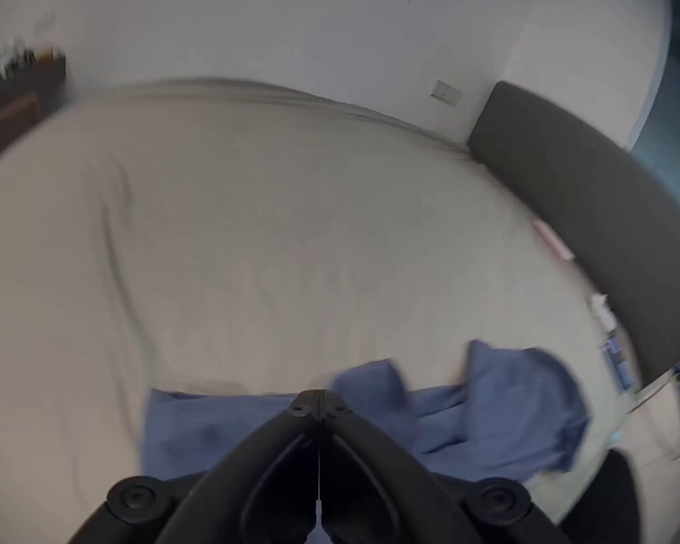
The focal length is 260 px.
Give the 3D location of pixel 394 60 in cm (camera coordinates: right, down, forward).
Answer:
(27.9, -100.8, 95.2)

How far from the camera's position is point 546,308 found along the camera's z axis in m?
0.40

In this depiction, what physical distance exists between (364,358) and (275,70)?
4.079 ft

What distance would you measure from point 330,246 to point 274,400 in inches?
7.83

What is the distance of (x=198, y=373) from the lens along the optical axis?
0.569 ft

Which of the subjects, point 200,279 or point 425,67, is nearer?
point 200,279

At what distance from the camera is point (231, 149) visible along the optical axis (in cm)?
44.1

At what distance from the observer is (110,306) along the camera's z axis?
0.582ft

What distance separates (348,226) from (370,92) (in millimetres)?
1085

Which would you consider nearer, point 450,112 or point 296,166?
point 296,166

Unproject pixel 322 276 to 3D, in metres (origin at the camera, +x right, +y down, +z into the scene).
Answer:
(-0.020, 0.005, 0.282)

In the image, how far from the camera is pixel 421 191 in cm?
54.2

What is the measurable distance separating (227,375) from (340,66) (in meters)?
1.29

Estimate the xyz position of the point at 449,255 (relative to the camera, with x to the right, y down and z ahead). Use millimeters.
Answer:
(176, -27, 393)

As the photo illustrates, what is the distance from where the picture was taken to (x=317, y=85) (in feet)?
3.31

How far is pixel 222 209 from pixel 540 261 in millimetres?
703

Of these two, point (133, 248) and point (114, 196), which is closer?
point (133, 248)

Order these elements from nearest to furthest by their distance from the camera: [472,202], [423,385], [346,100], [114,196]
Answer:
[423,385], [114,196], [472,202], [346,100]

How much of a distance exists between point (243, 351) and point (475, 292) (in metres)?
0.32

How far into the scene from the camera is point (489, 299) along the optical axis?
349mm

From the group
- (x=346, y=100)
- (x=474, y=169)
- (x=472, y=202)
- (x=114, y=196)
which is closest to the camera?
(x=114, y=196)

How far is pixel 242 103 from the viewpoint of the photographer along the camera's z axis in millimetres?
702

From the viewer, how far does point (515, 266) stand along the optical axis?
455 mm
